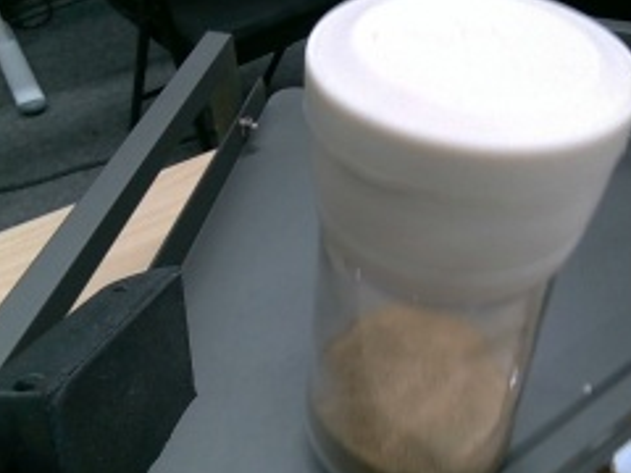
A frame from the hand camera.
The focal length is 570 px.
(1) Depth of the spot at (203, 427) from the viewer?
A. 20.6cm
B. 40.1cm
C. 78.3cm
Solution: A
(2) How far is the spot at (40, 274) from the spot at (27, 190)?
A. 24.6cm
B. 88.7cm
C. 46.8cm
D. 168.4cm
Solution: D
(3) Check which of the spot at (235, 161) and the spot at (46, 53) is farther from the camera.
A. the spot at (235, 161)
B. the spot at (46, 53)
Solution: B
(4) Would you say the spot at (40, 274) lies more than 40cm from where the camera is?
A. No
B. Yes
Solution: A
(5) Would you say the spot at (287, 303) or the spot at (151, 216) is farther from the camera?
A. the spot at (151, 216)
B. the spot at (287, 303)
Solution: A
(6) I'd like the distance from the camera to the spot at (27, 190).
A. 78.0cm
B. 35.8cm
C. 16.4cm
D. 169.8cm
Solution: D
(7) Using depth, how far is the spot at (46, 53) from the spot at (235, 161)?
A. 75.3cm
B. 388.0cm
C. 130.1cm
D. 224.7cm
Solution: D
